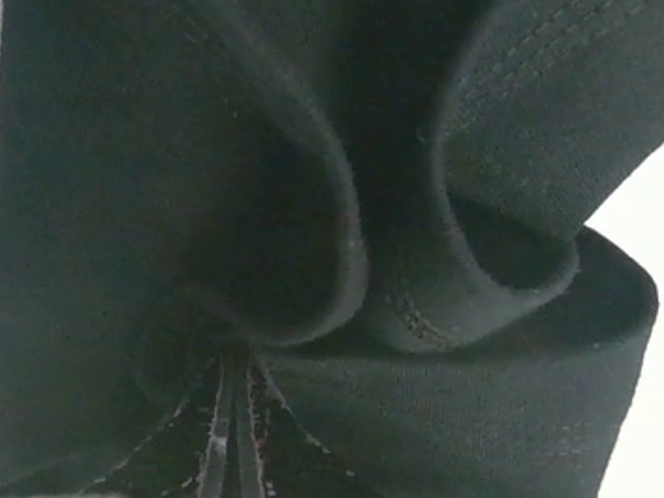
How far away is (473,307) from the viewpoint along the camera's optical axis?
120mm

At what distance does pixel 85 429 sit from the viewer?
0.129 meters

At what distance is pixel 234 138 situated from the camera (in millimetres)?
108

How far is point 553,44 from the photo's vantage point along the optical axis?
0.338 ft

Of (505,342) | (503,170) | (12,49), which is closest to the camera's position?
(12,49)

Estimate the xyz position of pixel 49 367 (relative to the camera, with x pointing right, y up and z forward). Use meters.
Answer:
(-0.049, -0.021, 0.123)

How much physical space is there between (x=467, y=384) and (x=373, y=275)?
0.106 feet

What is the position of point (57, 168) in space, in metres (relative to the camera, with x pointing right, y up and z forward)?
(-0.041, 0.012, 0.105)

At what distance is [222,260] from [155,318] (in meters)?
0.016

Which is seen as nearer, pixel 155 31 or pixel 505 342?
pixel 155 31

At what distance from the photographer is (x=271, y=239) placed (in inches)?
4.59

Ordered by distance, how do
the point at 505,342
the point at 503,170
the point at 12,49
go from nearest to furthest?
1. the point at 12,49
2. the point at 503,170
3. the point at 505,342

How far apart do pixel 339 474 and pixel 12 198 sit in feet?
0.209

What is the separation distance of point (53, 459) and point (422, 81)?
9.3cm

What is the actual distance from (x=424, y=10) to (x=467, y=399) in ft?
0.237

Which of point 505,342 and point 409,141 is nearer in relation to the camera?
point 409,141

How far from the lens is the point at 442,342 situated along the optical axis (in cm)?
12.8

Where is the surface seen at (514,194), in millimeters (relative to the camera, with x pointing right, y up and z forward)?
(28, 8, 121)

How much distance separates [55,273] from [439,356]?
6.8cm

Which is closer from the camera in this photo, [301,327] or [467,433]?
[301,327]

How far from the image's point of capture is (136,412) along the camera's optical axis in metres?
0.130

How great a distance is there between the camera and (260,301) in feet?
0.397

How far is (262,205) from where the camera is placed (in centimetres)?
11.4
